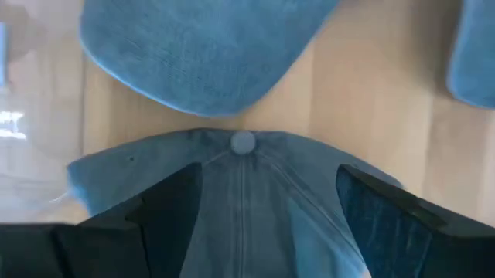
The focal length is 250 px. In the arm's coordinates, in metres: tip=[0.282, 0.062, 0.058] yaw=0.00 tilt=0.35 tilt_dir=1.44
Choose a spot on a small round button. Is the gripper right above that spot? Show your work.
Small round button: at (243, 140)
Going straight down, the gripper lands at: (257, 166)
Gap right in the image ~ -0.010 m
Gap up in the image ~ 0.018 m
Image right, in the arm's axes = (cos(yaw), sin(yaw)) = (cos(0.00), sin(0.00)) = (1.000, 0.000)
Image up, in the arm's axes = (-sin(yaw), cos(yaw)) = (0.000, 1.000)
Move = gap right * image right + gap up * image up = -0.010 * (1.000, 0.000) + 0.018 * (0.000, 1.000) = (-0.010, 0.018) m
Target = tip + move = (0.282, 0.062) + (-0.010, 0.018) = (0.272, 0.080) m
Distance to move = sqrt((-0.010)**2 + 0.018**2) = 0.021 m
Lined up (within 0.02 m)? 0.021 >= 0.02, so no
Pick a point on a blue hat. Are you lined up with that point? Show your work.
Blue hat: at (202, 53)
Going straight down, the gripper lands at: (257, 166)
Gap right in the image ~ -0.036 m
Gap up in the image ~ 0.073 m
Image right, in the arm's axes = (cos(yaw), sin(yaw)) = (cos(0.00), sin(0.00)) = (1.000, 0.000)
Image up, in the arm's axes = (-sin(yaw), cos(yaw)) = (0.000, 1.000)
Move = gap right * image right + gap up * image up = -0.036 * (1.000, 0.000) + 0.073 * (0.000, 1.000) = (-0.036, 0.073) m
Target = tip + move = (0.282, 0.062) + (-0.036, 0.073) = (0.246, 0.135) m
Distance to move = sqrt((-0.036)**2 + 0.073**2) = 0.081 m
Lined up (within 0.02 m)? 0.081 >= 0.02, so no
